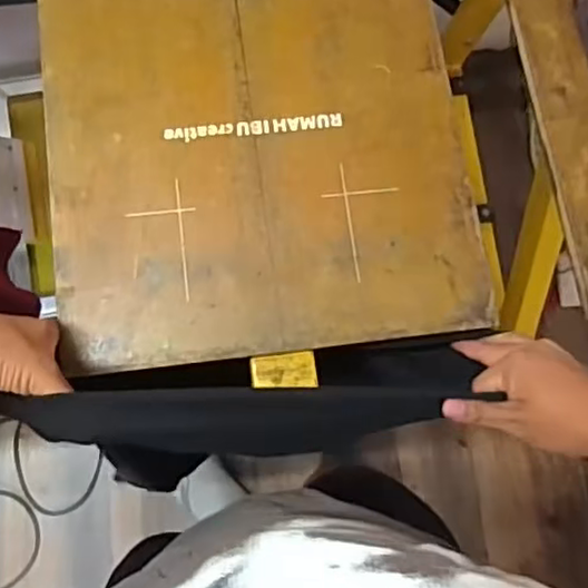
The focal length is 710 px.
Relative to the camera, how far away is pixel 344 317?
659 mm

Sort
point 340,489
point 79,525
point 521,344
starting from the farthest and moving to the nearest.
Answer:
point 79,525 → point 340,489 → point 521,344

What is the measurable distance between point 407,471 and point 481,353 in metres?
0.891

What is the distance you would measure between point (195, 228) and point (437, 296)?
234mm

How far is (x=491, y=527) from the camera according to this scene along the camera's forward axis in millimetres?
1514

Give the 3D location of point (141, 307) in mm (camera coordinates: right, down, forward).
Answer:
(-140, 12, 648)

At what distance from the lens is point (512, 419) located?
59.7cm

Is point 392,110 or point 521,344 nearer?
point 521,344

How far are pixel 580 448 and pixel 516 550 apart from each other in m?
1.052

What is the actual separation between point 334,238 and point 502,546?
3.513 feet

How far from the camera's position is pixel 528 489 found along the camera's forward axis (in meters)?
1.488

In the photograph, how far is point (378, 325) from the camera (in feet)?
2.176

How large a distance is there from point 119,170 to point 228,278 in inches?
5.85

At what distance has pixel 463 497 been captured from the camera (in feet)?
4.981

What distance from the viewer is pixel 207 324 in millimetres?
650

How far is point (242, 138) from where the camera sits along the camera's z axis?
0.686m

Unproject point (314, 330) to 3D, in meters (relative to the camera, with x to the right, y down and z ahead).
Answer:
(0.018, 0.032, 0.655)

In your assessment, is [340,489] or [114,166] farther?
[340,489]

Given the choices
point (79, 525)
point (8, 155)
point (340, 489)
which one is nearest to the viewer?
point (340, 489)

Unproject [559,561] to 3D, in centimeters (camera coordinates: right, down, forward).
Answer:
(52.3, 52.8, 151.1)

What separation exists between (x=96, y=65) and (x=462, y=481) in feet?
3.806

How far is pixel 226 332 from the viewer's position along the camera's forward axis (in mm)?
651

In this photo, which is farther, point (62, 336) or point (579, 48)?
point (579, 48)
